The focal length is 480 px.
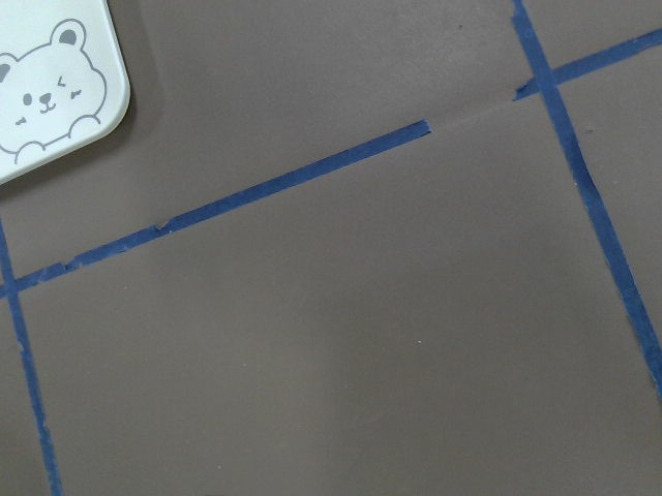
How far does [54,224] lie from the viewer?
0.355m

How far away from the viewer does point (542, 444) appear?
27.2 cm

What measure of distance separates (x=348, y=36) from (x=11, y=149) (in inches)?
10.54

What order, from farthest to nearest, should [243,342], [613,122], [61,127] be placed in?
[61,127] → [243,342] → [613,122]

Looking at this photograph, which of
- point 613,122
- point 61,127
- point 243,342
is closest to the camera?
point 613,122

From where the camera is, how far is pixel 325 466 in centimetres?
29.9

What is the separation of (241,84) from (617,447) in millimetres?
320

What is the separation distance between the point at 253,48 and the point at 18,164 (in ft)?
0.661

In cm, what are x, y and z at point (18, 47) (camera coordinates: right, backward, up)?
(-24.5, -37.1, 15.6)

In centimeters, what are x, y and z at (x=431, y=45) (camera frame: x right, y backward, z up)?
(6.3, -30.1, 12.6)

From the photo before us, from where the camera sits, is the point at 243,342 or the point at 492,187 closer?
the point at 492,187

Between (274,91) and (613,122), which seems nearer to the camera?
(613,122)

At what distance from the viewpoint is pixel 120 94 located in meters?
0.341

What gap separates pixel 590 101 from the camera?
10.94 inches

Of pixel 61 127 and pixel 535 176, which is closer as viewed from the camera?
pixel 535 176

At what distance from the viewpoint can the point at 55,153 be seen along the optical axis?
13.62 inches

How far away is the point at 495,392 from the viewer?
0.918 ft

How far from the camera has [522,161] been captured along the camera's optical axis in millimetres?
284

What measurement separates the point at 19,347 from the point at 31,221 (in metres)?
0.094

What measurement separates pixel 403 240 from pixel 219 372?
0.150m

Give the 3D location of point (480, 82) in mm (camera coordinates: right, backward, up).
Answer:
(91, -293, 101)

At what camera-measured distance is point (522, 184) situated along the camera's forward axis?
0.283 meters

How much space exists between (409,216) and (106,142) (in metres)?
0.226
